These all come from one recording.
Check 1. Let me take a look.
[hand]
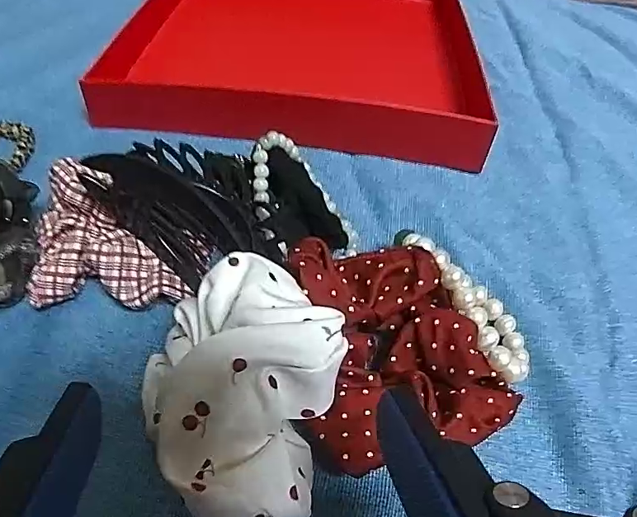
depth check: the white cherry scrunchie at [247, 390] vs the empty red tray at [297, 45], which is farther The empty red tray
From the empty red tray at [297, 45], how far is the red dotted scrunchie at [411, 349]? About 25.5 cm
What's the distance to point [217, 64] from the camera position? About 32.5 cm
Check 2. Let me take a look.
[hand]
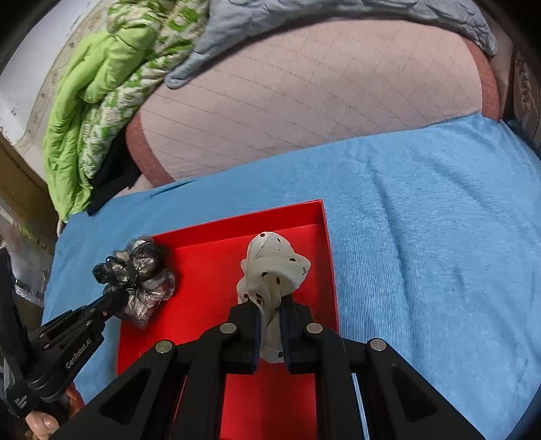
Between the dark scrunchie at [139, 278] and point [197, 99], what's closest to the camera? The dark scrunchie at [139, 278]
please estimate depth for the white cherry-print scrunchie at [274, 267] About 9.5 cm
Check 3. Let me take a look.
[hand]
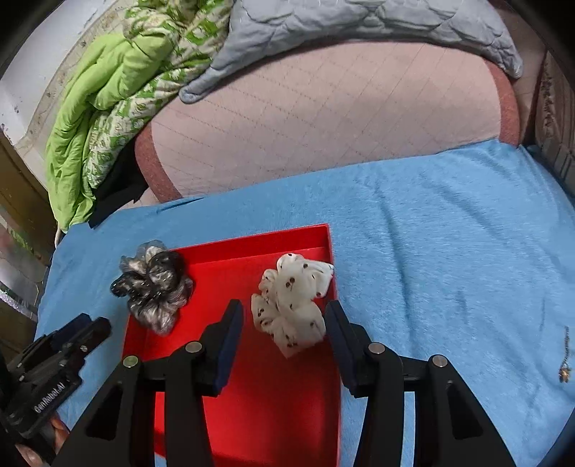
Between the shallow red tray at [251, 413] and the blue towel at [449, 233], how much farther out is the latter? About 3.5 cm
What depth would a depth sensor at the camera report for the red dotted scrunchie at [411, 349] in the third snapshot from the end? About 18.2 cm
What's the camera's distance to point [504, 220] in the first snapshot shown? About 25.6 cm
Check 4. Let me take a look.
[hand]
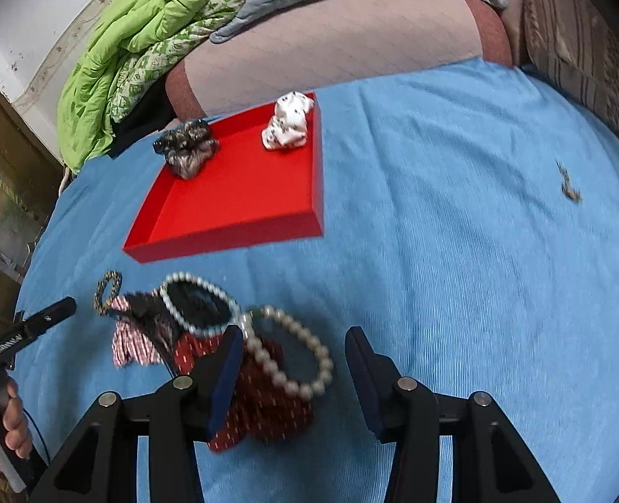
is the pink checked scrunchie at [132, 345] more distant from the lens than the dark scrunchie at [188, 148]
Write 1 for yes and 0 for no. 0
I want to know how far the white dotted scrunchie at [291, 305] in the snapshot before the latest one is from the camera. About 14.7 cm
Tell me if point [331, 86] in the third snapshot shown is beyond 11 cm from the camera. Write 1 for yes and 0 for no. 1
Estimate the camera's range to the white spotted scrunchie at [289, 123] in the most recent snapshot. About 27.1 cm
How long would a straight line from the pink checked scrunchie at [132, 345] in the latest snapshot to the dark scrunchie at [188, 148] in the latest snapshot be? About 27.5 cm
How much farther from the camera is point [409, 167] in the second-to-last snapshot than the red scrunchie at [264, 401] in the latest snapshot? 13.1 cm
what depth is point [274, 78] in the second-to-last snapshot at About 24.4 cm
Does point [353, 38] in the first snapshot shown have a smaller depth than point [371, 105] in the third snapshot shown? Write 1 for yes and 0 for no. 0
